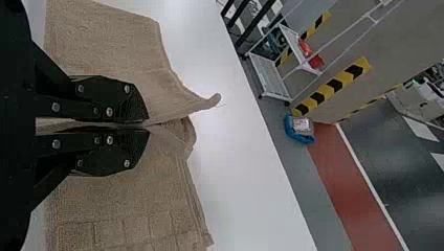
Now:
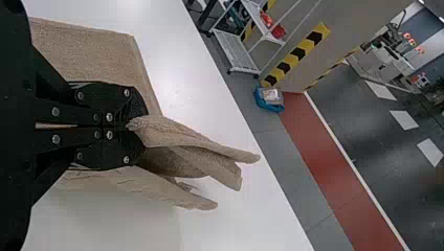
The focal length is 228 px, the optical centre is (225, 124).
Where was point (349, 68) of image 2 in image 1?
[387, 103]
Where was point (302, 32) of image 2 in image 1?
[341, 64]
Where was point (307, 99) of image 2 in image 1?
[339, 133]
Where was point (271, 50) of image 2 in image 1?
[306, 79]
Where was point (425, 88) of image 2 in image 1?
out of view
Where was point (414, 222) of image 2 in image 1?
out of view
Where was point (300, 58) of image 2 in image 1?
[336, 89]
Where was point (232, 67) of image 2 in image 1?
[264, 92]
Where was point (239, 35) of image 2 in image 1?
[274, 60]
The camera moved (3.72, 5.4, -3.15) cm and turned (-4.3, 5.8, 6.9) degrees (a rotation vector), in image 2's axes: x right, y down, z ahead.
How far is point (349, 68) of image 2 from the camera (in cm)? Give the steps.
In image 1: (387, 103)
Lens distortion: small
With the camera's turn undone = (387, 103) rotated by (4.3, -5.8, -6.9) degrees = (352, 70)
Parallax in x = 352 - 349 = 3 px, too small to triangulate
Depth: about 548.6 cm
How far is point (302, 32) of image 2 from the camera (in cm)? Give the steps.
In image 1: (341, 64)
Lens distortion: small
With the camera's turn undone = (341, 64) rotated by (4.3, -5.8, -6.9) degrees = (307, 36)
Parallax in x = 307 - 302 = 5 px, too small to triangulate
Depth: about 204.3 cm
